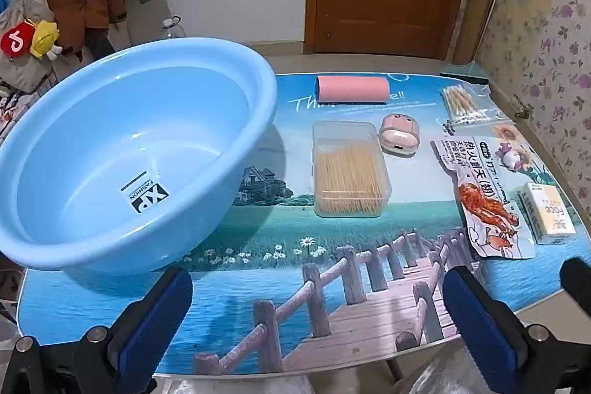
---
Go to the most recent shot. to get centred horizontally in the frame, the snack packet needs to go left.
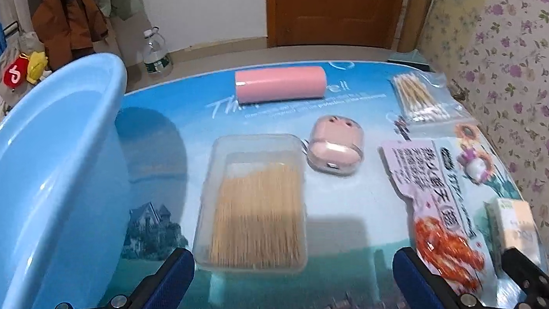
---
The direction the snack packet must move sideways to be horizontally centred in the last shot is left.
